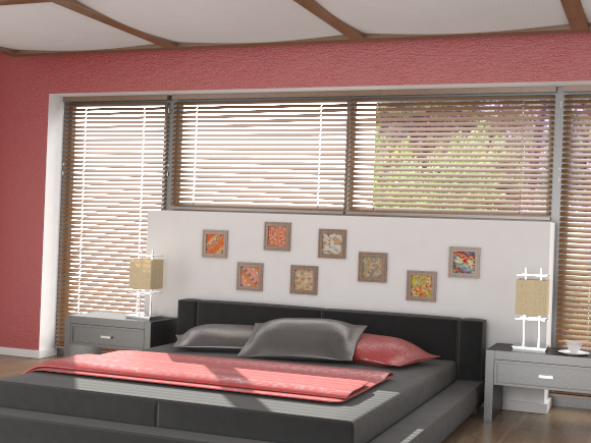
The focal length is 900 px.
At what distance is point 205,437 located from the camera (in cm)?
386

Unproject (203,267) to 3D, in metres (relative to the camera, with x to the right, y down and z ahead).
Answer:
(-0.67, 0.33, 6.54)

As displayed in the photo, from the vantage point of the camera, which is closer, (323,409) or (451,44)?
(323,409)

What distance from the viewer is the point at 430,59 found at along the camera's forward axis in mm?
6064

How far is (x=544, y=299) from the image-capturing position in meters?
5.37

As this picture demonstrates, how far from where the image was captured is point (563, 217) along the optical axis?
5912mm

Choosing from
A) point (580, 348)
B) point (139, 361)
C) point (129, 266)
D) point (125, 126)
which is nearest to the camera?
point (139, 361)

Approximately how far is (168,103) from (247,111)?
2.26 ft

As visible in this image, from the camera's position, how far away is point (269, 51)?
6.50 m

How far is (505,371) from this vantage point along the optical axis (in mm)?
5307

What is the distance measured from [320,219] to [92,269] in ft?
7.01

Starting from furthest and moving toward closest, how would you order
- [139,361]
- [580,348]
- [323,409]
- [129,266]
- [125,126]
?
[125,126], [129,266], [580,348], [139,361], [323,409]

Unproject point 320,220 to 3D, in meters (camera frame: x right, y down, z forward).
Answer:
(0.17, -0.01, 6.22)

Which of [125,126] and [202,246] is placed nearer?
[202,246]

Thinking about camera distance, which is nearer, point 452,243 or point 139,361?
point 139,361

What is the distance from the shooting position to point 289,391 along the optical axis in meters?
4.18

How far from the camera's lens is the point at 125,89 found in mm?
6932

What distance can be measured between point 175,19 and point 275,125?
1.43 m

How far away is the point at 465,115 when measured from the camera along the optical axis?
6208 mm

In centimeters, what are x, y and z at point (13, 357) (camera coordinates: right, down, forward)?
(-222, 108, 713)

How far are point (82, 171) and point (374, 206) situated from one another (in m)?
2.44

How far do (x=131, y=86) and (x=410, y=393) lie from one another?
3.53 m

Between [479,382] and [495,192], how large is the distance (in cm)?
129
